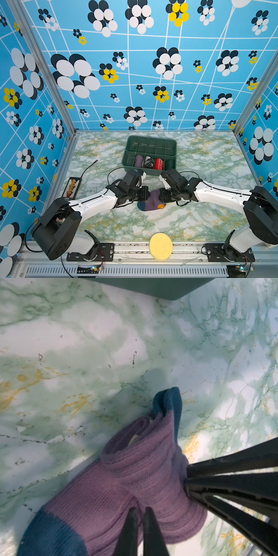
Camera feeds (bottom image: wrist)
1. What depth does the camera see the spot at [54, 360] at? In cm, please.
12.6 cm.
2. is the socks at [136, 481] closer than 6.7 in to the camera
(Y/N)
Y.
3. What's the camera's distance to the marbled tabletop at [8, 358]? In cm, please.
11.2 cm.
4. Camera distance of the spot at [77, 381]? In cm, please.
13.6 cm.
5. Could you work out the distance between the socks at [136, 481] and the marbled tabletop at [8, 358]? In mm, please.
107 mm.
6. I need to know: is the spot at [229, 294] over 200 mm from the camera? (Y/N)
Y.
